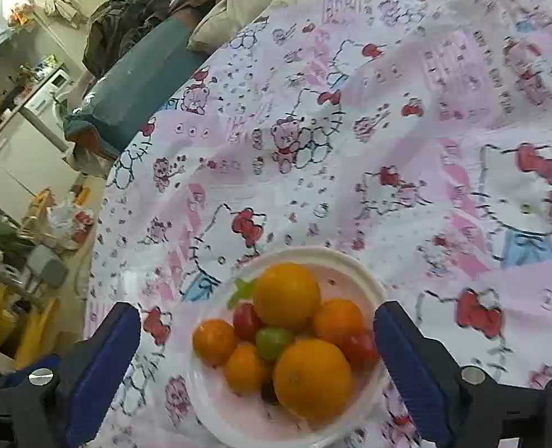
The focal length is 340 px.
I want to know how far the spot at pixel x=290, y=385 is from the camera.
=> 22.7 centimeters.
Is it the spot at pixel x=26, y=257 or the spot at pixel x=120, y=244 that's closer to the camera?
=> The spot at pixel x=120, y=244.
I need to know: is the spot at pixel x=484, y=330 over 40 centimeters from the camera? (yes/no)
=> No.
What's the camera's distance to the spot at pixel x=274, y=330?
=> 27.7 centimeters.
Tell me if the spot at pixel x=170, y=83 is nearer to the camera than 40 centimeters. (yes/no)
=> No.
